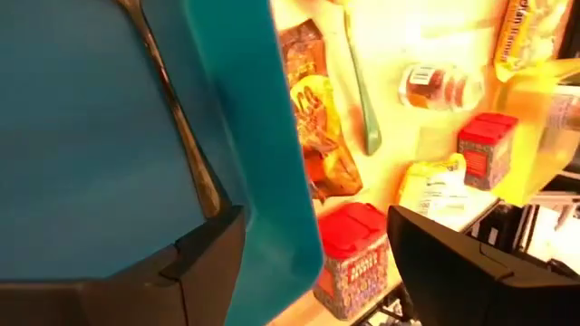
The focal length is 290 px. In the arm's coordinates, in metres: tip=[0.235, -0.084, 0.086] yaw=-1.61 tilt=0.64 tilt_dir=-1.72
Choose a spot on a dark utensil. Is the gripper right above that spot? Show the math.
Dark utensil: at (184, 135)
Spot straight below the gripper: (221, 150)
Error right in the picture ≈ -0.019 m
Error up in the picture ≈ 0.012 m
Picture right, in the arm's axes = (cos(yaw), sin(yaw)) = (cos(-1.61), sin(-1.61)) = (-0.039, -0.999)
Picture up, in the arm's axes = (-sin(yaw), cos(yaw)) = (0.999, -0.039)
Move = error right × picture right + error up × picture up = -0.019 × (-0.039, -0.999) + 0.012 × (0.999, -0.039) = (0.013, 0.019) m
Target = tip + move = (0.235, -0.084) + (0.013, 0.019) = (0.248, -0.065) m
Distance to move = √(0.013² + 0.019²) = 0.023 m
Lined up (within 0.02 m)? 0.023 ≥ 0.02, so no
